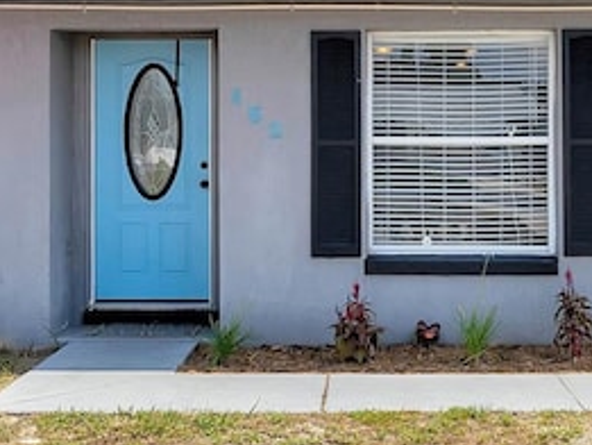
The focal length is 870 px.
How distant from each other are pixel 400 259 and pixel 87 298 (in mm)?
2673

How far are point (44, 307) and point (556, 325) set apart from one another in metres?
3.84

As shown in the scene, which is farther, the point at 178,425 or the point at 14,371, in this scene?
the point at 14,371

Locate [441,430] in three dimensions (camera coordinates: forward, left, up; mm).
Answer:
(4624, -774, -1091)

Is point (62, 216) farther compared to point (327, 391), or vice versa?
point (62, 216)

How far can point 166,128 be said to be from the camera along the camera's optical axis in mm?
7319

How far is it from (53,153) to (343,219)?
2258mm

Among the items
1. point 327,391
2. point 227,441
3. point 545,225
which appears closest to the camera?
point 227,441

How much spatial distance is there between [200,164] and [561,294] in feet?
10.1

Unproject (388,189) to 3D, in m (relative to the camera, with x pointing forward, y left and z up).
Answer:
(6.65, -0.72, 0.26)

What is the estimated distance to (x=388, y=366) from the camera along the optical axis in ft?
19.7

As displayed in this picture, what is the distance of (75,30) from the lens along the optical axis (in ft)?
22.2

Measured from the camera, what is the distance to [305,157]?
650cm

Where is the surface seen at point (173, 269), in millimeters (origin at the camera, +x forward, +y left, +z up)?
(7378, 1007, -377)

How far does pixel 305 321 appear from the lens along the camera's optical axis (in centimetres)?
657

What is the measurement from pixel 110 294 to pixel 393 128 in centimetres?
276

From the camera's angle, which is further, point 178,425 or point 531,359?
point 531,359

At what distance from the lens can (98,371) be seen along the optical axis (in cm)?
590

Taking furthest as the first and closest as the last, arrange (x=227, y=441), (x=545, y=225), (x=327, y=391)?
(x=545, y=225)
(x=327, y=391)
(x=227, y=441)

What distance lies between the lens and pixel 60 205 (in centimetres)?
692

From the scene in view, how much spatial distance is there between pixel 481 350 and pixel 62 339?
10.3 feet

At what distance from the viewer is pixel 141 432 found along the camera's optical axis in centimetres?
468

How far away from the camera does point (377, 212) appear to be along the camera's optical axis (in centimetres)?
666
